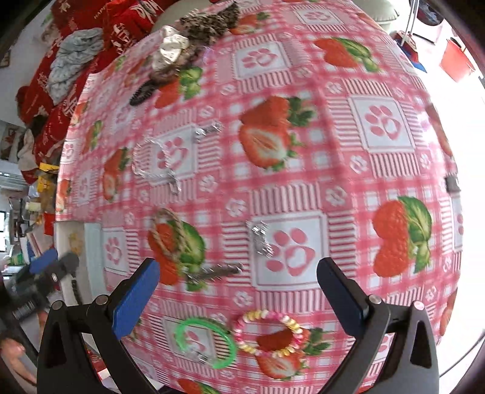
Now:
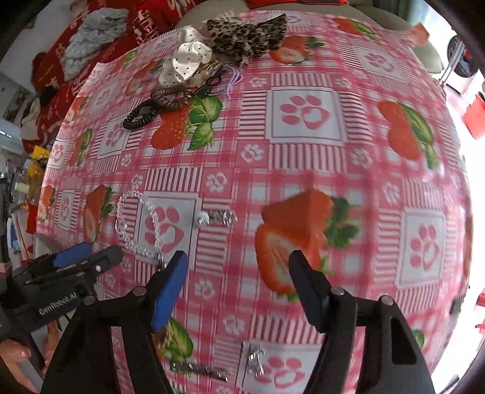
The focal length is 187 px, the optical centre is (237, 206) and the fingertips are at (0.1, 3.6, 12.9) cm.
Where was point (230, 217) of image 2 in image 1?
[219, 125]
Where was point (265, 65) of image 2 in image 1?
[228, 39]
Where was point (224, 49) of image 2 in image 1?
[196, 36]
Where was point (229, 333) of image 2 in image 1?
[233, 218]
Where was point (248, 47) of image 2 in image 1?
[213, 30]
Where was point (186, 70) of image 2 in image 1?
[172, 55]
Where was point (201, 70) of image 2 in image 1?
[183, 53]
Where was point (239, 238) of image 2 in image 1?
[227, 138]
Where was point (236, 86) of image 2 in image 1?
[210, 56]
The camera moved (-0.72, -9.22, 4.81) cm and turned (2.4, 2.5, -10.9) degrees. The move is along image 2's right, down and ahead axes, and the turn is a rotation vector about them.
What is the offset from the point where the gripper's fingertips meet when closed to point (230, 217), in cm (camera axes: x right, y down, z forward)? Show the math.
Same point in image 1: (219, 125)
Lens distortion: too large to triangulate
Depth by eye ≈ 15.1 cm
Right of the camera = (x - centre x) * depth / focal length = (230 - 237) * 15.1 / 187 = -0.6 cm
Down from the camera = (y - centre y) * depth / focal length = (217 - 206) * 15.1 / 187 = 0.9 cm
Offset = (right, down, depth) - fingertips = (-0.6, 0.9, 15.1) - (0.1, 3.6, 12.9) = (-0.7, -2.7, 2.2) cm
Would the fingertips close on that exact spot? no
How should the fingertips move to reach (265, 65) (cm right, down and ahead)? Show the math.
Same point in image 1: (228, 39)
Lens distortion: too large to triangulate
Depth by eye ≈ 17.4 cm
Right of the camera ≈ 3.3 cm
Down from the camera ≈ -16.8 cm
Offset = (right, down, depth) - fingertips = (3.3, -16.8, 17.4) - (0.1, 3.6, 12.9) = (3.2, -20.4, 4.5) cm
Would the fingertips close on that exact spot? no
